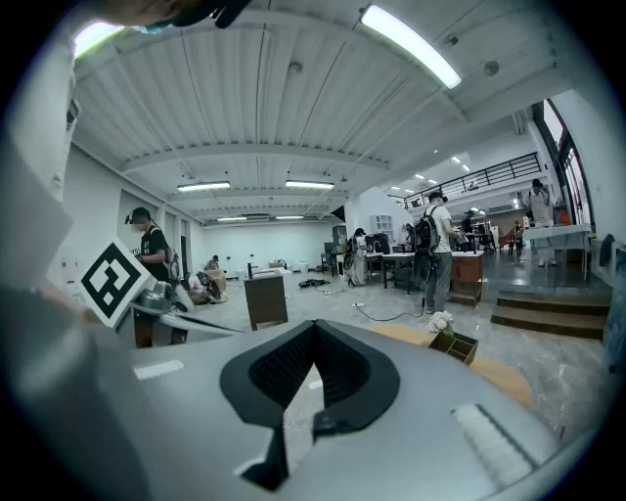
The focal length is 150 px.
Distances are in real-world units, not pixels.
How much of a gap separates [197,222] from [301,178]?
4145mm

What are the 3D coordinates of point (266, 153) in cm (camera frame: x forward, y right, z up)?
(204.5, -76.2, 151.0)

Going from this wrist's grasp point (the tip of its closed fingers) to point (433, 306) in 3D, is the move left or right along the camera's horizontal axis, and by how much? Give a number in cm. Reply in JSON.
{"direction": "right", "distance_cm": 163.5}

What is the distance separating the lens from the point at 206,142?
66.09 inches

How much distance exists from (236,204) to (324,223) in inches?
126.25

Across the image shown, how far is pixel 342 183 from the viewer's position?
3842 mm

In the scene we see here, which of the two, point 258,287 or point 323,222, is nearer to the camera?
point 258,287

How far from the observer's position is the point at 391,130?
168.3cm

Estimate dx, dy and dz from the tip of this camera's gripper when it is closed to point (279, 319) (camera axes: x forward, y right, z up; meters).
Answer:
(1.548, -0.420, -0.808)

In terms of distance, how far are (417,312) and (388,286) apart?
4.697 feet

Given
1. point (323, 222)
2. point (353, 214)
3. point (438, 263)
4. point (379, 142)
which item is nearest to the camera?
point (438, 263)

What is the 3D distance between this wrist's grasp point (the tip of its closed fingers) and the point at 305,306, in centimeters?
265.1

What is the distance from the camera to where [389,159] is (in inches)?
104.75

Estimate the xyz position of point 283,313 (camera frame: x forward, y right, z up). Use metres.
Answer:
(1.676, -0.380, -0.790)

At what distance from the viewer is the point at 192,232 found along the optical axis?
4.280 metres

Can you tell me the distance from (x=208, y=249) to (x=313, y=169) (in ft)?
14.610

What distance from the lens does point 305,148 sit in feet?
7.389

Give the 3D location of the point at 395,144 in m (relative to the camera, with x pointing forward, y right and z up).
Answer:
(2.167, 1.479, 1.899)

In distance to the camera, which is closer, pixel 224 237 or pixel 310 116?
pixel 310 116

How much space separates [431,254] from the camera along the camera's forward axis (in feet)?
4.756

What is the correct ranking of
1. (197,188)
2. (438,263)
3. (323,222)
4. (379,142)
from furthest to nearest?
(323,222), (197,188), (379,142), (438,263)

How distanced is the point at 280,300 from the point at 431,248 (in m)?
1.893

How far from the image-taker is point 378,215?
485.6 centimetres

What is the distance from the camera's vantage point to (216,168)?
247.1 cm

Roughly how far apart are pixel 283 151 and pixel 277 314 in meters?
2.431

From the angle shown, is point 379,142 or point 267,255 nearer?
point 379,142

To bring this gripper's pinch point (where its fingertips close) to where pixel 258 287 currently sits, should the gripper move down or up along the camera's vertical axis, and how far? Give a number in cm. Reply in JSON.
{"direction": "down", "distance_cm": 39.3}
